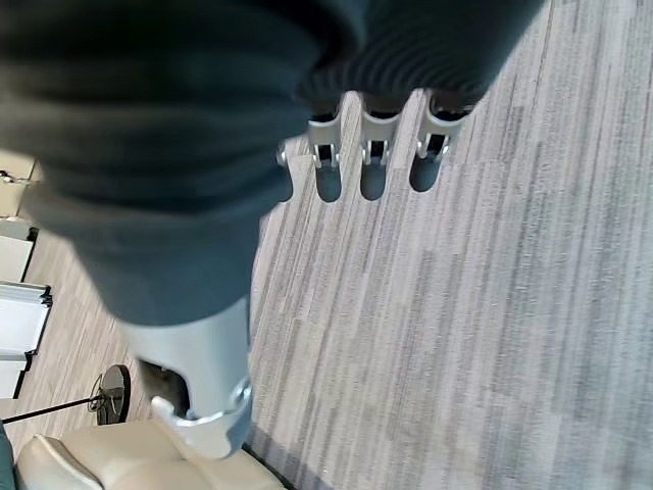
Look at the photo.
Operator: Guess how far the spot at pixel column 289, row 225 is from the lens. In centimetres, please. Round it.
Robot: 102 centimetres
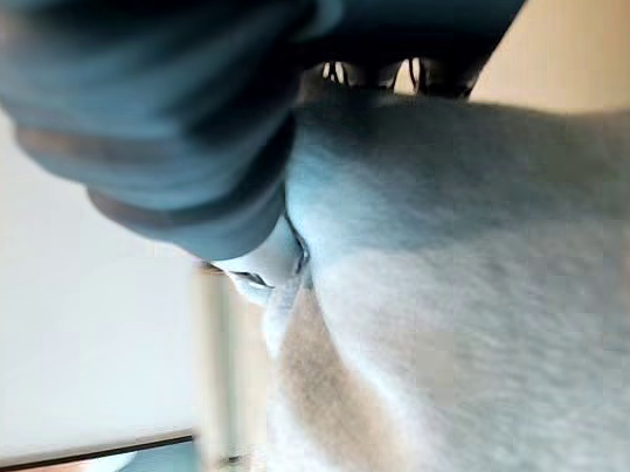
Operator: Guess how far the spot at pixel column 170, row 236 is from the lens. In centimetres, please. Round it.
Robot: 8 centimetres
